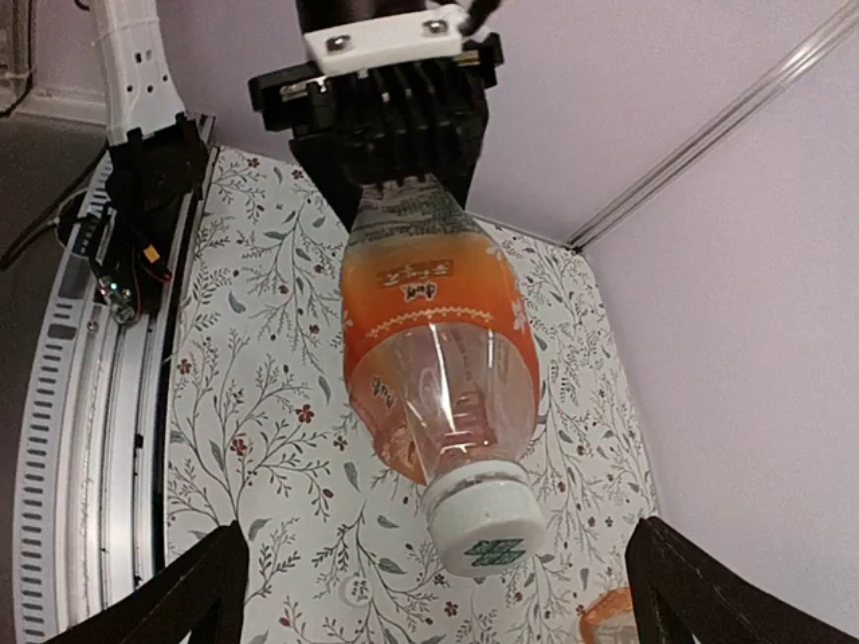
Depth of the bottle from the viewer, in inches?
About 5.1 inches from the camera.
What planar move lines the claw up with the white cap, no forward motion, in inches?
Move the gripper 0.4 inches to the right and 0.1 inches up.
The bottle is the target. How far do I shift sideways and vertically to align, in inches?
Move 0.0 inches to the right and 0.8 inches up.
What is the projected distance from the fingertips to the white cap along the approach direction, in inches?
It's 0.3 inches.
